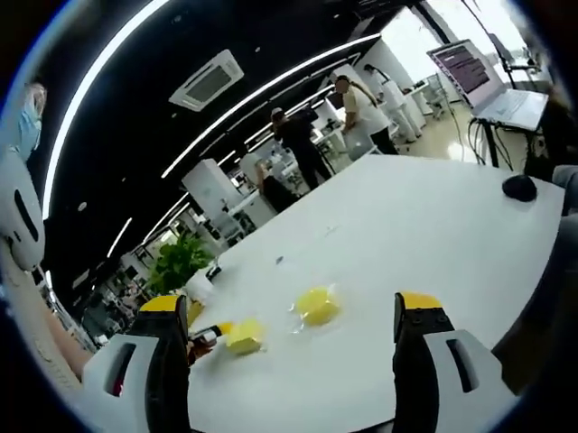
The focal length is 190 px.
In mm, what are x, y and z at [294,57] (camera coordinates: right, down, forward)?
(92, -3397, 3115)

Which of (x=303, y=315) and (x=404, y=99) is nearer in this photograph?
(x=303, y=315)

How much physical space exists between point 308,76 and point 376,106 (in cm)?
417.4

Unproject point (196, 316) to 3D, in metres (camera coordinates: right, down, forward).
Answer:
(-0.413, 0.452, 0.674)

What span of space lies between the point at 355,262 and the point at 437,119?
14.635 feet

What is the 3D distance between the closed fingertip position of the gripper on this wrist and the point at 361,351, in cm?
21.9

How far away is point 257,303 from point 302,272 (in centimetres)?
17.1

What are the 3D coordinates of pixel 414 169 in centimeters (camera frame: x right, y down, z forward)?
(45.7, -16.3, 58.0)

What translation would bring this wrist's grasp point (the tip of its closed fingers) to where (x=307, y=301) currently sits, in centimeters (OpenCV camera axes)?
(2.4, 12.8, 23.7)

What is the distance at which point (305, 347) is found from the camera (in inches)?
11.81

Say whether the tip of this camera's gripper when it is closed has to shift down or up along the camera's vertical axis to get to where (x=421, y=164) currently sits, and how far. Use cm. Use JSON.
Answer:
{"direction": "up", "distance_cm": 23.8}

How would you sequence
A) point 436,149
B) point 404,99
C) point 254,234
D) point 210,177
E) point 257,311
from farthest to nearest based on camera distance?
point 210,177 > point 404,99 > point 436,149 > point 254,234 > point 257,311

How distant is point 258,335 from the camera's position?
37.5 cm

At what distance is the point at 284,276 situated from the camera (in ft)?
1.92

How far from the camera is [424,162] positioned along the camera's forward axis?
56.4 cm

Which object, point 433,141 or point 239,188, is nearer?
point 433,141

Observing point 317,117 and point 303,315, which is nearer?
point 303,315

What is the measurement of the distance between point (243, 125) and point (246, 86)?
7.698ft

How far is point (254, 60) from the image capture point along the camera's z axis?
2.57 meters

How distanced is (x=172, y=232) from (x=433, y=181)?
241.62 inches

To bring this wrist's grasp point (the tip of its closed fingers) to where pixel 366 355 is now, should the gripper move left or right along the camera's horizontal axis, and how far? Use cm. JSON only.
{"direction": "right", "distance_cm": 10.6}

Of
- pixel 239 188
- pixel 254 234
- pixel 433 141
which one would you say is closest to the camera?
pixel 254 234

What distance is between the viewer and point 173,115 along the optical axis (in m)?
2.46

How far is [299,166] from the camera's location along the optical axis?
2997mm

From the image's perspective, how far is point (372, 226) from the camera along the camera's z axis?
1.654 feet

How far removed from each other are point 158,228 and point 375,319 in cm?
648.0

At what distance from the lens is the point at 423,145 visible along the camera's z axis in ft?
8.05
